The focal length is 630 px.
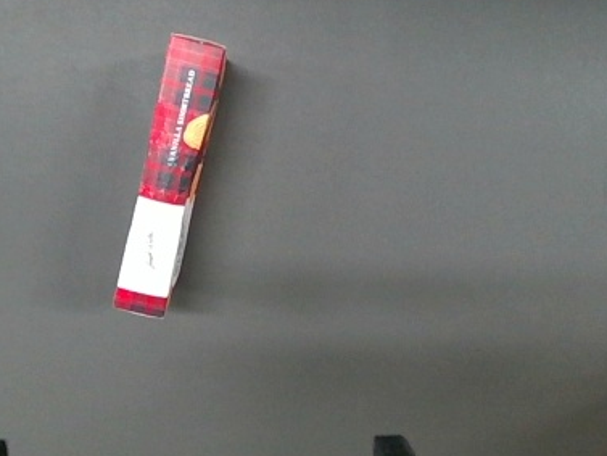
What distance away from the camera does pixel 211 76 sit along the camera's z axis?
44.5cm

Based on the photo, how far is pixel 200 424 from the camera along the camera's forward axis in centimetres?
57.5

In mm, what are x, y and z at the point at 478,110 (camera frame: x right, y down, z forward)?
(147, -100, 554)

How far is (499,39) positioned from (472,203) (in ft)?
0.457

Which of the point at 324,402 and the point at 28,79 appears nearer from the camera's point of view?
the point at 28,79

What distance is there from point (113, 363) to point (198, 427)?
3.98 inches

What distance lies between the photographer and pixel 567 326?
0.601m

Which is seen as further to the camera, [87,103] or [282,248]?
[282,248]

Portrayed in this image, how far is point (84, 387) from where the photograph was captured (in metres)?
0.555

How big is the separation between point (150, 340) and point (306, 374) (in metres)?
0.147

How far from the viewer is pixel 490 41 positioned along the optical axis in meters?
0.545

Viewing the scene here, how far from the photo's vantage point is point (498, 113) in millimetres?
556

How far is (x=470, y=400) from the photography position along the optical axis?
60.5 centimetres

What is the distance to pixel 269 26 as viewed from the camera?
52.0 centimetres

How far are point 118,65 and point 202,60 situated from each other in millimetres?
114

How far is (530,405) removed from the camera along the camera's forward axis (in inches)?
24.06

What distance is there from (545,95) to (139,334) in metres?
0.410

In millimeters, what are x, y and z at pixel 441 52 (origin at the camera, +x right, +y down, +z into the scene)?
(114, -147, 541)

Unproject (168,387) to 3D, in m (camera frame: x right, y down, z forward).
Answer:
(-0.125, 0.148, 0.564)

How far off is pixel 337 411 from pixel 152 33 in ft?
1.240

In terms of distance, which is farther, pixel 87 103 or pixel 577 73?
pixel 577 73
